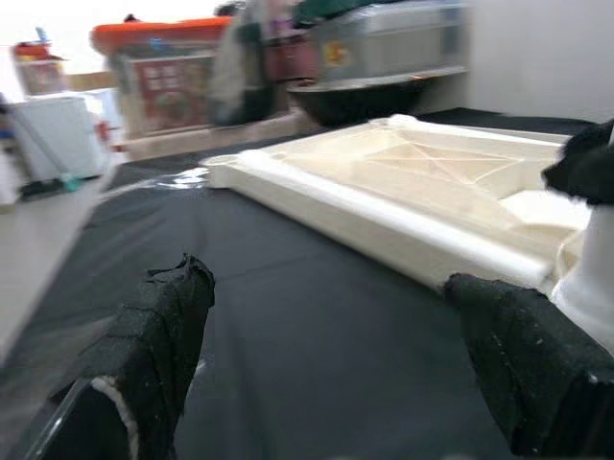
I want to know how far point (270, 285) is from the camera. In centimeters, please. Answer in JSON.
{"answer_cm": 30.4}
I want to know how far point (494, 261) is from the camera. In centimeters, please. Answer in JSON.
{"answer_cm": 22.2}
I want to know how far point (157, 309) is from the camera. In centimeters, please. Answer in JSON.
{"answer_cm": 7.5}
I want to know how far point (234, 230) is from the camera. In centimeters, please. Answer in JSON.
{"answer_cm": 40.5}
